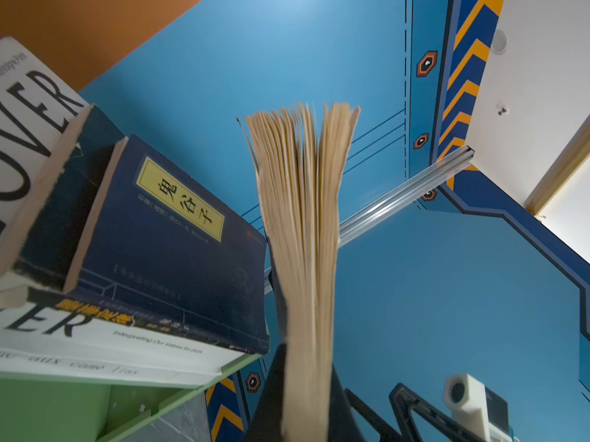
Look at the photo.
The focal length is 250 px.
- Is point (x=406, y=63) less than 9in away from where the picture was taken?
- Nope.
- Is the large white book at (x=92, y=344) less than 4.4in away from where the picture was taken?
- Nope.
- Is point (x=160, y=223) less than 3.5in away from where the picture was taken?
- Nope.
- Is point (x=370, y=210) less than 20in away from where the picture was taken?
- Nope.
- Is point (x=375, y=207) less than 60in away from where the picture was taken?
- Yep.
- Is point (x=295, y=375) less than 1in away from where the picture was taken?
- Nope.
